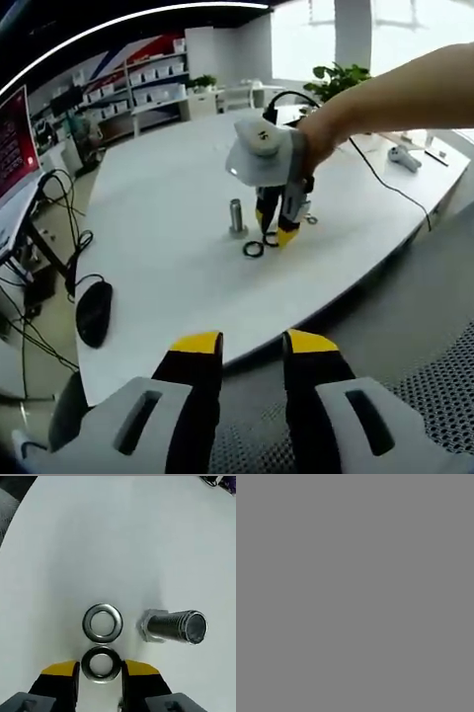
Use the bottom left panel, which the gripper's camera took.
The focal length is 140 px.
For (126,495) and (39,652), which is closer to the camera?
(39,652)

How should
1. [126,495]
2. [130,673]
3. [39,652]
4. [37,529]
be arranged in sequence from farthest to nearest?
[126,495]
[37,529]
[39,652]
[130,673]

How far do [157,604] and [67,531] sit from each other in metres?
0.127

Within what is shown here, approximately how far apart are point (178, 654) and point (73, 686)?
115 mm

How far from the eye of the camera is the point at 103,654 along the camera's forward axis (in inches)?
5.02

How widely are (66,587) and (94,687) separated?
106mm

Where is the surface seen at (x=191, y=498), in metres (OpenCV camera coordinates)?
(0.141, -0.170, 0.191)

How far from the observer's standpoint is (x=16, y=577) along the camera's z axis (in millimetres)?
129

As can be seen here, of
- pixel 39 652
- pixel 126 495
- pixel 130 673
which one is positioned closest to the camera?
pixel 130 673

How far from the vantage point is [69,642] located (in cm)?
12.6

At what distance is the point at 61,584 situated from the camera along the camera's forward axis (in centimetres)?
13.5

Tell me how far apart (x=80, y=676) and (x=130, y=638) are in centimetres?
6.2

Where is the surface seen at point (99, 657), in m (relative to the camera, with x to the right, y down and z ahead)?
(-0.016, 0.061, 0.127)

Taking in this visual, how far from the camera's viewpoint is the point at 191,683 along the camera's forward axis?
0.443 ft

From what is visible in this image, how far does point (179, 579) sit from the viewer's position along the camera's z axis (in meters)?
0.154

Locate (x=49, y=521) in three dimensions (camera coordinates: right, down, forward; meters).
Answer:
(-0.081, -0.091, 0.146)

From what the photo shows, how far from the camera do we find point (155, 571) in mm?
151

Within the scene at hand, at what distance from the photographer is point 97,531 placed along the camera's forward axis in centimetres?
15.1

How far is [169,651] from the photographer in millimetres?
138

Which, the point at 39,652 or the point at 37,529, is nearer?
the point at 39,652

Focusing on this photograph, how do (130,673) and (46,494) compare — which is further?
(46,494)

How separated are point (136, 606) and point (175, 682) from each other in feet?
0.331

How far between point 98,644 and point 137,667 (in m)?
0.048
